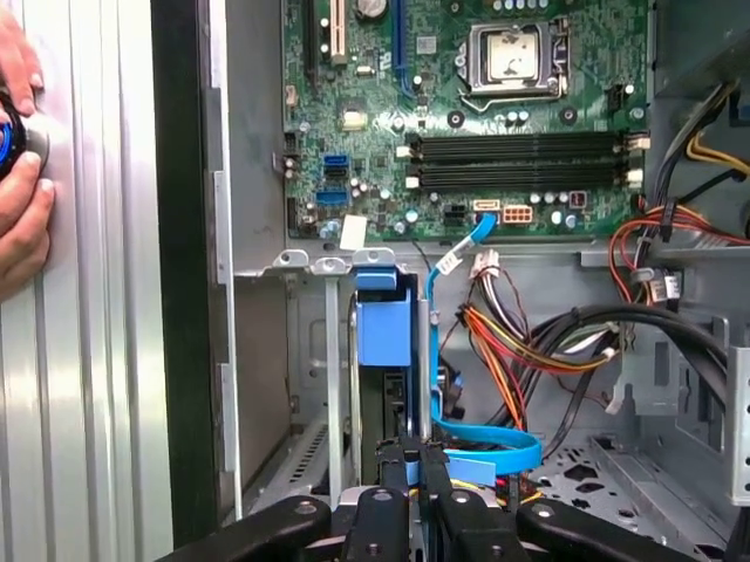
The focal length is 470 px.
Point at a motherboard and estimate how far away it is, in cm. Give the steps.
Position in the image: (436, 114)
Edge pixels: (285, 120), (646, 120)
Span in pixels = 646 - 285 = 361 px
Real span ~ 24.7 cm
Depth = focal length * real span / span in pixels = 470 * 24.7 / 361 = 32.2 cm
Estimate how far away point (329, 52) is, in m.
0.319
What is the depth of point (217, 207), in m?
0.184
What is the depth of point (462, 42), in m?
0.316
